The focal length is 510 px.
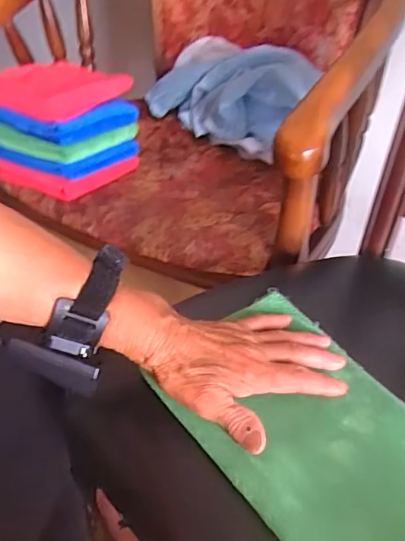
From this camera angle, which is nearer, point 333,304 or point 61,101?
point 333,304

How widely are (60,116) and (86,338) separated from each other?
554 mm

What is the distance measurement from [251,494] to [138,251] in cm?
50.8

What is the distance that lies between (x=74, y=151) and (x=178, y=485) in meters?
0.583

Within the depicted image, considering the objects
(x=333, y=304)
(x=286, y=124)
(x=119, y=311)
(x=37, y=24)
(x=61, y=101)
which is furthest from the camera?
(x=37, y=24)

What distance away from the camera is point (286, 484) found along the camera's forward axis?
1.077 feet

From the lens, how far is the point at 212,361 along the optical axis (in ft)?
1.234

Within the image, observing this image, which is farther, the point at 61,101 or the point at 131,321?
the point at 61,101

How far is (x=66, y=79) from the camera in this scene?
35.15 inches

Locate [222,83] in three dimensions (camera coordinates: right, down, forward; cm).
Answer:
(4.0, -34.1, 99.5)

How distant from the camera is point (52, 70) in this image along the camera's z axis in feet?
3.059

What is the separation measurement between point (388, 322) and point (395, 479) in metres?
0.312

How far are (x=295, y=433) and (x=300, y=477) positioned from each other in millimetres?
39

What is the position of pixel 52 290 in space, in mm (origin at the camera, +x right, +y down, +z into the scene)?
(-101, 15, 356)

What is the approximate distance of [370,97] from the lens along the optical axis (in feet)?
2.439

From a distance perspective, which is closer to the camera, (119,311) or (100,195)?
(119,311)

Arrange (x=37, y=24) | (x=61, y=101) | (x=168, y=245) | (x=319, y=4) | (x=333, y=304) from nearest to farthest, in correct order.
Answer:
(x=333, y=304) < (x=168, y=245) < (x=61, y=101) < (x=319, y=4) < (x=37, y=24)

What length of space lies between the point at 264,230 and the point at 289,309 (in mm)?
271

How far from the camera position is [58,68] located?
0.939 meters

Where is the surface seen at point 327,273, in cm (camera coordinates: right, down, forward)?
(15.6, 0.5, 62.7)

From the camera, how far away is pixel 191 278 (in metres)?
0.772

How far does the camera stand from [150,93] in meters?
1.130

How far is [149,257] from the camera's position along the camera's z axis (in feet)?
2.541
